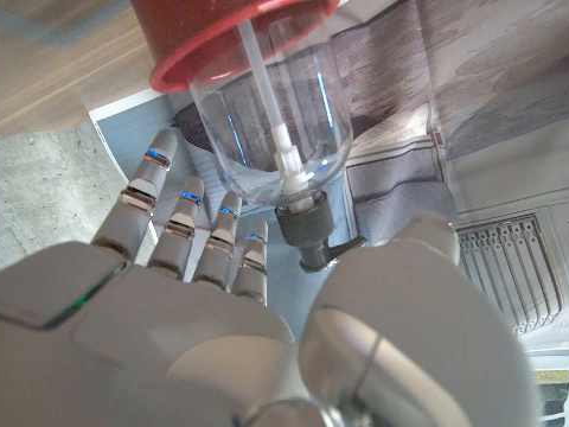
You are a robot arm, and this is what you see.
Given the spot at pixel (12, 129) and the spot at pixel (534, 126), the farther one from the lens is the spot at pixel (534, 126).
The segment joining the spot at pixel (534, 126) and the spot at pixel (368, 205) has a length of 24.4 centimeters.
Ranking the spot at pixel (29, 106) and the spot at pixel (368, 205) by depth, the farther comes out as the spot at pixel (368, 205).
